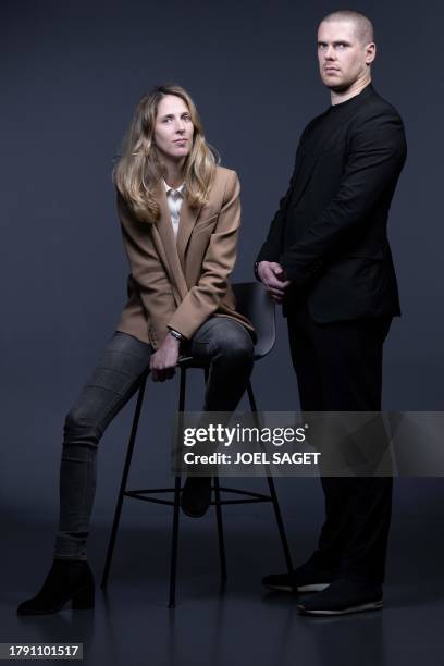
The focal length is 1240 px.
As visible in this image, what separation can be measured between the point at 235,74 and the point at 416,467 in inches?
82.6

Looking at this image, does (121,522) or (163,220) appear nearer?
(163,220)

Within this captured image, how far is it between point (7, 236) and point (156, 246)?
2.23 meters

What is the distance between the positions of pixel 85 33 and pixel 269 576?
10.1ft

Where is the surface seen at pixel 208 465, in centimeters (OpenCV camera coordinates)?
(-4, 41, 386)

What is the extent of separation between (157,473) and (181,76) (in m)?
1.88

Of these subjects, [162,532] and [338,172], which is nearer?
[338,172]

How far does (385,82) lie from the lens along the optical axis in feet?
18.8

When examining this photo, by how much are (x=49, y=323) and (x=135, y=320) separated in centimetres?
206

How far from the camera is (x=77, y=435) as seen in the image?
3.72m

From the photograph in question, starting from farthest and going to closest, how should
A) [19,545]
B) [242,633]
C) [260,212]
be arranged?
1. [260,212]
2. [19,545]
3. [242,633]

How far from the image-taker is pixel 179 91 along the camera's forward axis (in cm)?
400

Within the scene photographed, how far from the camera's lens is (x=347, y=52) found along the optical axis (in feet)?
12.5

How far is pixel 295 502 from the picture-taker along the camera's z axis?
556 cm

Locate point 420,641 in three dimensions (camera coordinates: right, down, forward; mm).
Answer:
(546, 849, 3422)

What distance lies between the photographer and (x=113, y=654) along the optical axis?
327 cm

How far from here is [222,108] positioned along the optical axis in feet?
19.4

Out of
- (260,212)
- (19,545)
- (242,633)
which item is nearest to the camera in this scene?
(242,633)

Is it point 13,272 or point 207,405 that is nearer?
point 207,405

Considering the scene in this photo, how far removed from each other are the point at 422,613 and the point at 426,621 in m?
0.11

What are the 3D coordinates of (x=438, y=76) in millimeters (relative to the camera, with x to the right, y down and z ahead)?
(992, -1177, 5711)

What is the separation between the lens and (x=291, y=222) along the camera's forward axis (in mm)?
4004

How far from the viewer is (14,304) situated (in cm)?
602
